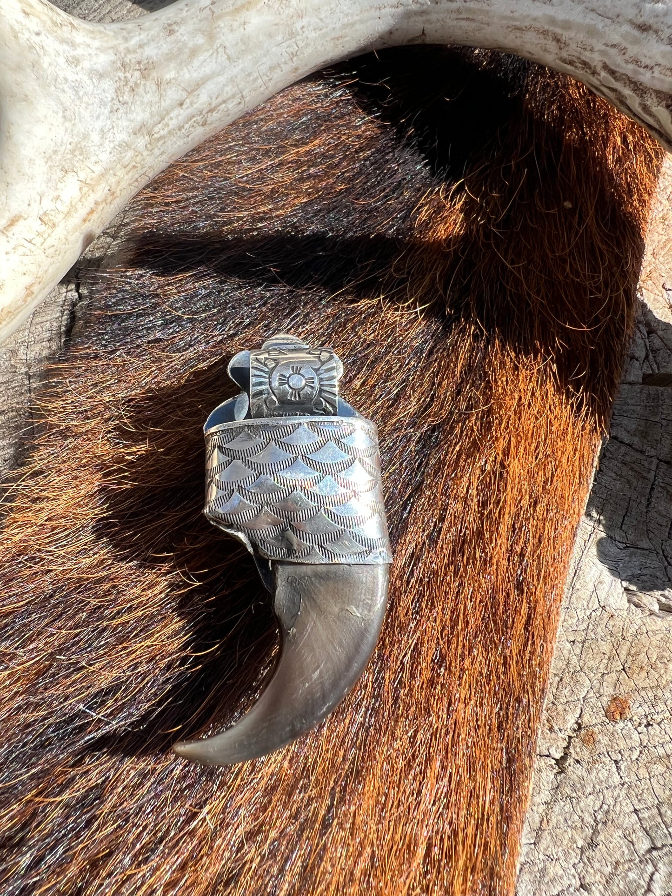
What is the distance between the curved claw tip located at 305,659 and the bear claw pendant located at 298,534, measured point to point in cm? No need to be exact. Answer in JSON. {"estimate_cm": 2}
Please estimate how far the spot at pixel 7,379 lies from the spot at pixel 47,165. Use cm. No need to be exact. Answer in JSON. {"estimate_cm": 5}
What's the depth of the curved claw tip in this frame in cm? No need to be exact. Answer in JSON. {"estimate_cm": 14}
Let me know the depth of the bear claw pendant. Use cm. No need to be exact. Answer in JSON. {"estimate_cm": 14}
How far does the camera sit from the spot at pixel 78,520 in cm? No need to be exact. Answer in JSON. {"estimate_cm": 16}
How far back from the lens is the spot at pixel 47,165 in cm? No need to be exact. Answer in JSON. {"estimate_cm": 16}
